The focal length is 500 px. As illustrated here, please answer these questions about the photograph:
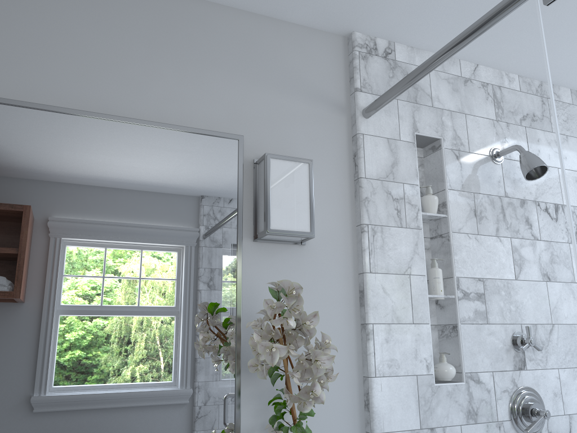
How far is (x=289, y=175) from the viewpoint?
1533 mm

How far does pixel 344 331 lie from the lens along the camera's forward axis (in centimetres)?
159

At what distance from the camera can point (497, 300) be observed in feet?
14.1

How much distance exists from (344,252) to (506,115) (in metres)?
4.22

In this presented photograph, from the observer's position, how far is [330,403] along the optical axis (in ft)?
4.96

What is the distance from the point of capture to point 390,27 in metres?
1.81

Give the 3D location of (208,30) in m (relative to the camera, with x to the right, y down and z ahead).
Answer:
(-0.26, -0.61, 1.64)

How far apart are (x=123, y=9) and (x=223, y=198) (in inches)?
26.0

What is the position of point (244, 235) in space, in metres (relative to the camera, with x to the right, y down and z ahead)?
(-0.13, 0.06, 1.52)

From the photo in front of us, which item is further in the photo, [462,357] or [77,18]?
[462,357]

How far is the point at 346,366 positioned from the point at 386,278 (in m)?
3.42

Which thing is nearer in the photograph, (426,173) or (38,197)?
(38,197)

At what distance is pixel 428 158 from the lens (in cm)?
539

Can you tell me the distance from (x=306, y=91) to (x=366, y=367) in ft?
3.08

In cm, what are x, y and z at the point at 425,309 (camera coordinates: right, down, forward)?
(123, 84, 451)

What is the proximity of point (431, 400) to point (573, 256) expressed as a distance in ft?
5.82

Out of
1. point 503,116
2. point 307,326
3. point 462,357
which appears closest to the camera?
point 307,326

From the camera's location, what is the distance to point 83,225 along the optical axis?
132 cm

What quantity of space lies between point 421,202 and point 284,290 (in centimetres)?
437

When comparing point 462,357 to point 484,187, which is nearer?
point 462,357

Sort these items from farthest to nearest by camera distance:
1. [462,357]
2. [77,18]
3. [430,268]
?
[430,268] → [462,357] → [77,18]

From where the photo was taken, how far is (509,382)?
385 cm

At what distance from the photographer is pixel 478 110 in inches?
208
